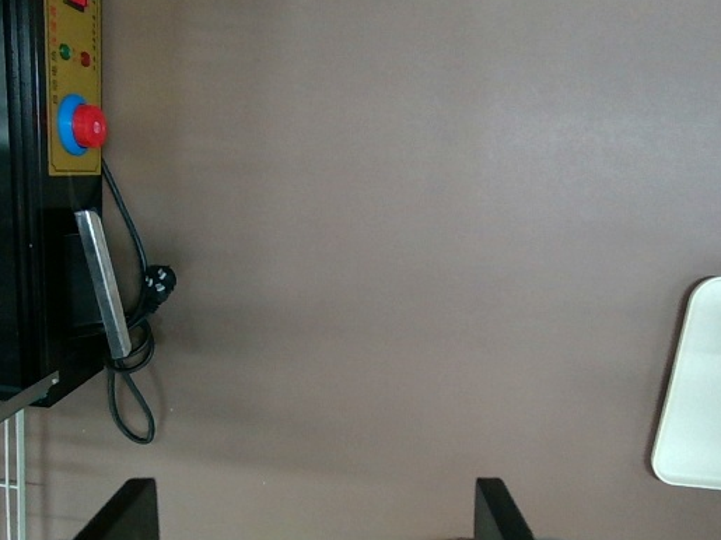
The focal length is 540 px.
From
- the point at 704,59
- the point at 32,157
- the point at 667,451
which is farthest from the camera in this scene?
the point at 667,451

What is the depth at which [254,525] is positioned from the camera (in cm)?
66.8

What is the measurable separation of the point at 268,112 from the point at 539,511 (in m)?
0.57

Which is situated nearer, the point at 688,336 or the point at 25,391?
the point at 25,391

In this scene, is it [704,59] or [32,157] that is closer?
[32,157]

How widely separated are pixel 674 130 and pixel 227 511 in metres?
0.67

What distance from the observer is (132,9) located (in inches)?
22.20

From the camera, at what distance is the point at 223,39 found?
568mm

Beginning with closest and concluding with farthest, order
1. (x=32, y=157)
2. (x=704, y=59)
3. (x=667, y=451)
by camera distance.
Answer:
(x=32, y=157) < (x=704, y=59) < (x=667, y=451)

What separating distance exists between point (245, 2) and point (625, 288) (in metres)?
0.50

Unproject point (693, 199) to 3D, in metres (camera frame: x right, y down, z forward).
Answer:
(0.353, -0.075, 0.567)

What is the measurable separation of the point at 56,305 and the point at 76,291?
25mm

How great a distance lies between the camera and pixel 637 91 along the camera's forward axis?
55.2 cm

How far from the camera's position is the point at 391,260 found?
598 mm

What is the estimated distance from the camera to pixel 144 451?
2.165ft

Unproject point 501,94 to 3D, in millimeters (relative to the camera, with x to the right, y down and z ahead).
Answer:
(146, -180, 561)

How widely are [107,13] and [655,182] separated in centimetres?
59.2

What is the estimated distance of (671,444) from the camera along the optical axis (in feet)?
2.00

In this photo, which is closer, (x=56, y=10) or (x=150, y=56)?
(x=56, y=10)

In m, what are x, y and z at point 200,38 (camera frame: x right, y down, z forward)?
(-0.163, -0.237, 0.568)

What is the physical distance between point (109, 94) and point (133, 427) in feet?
1.25

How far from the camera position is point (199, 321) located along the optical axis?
2.051 ft

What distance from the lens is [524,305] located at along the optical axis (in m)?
0.60
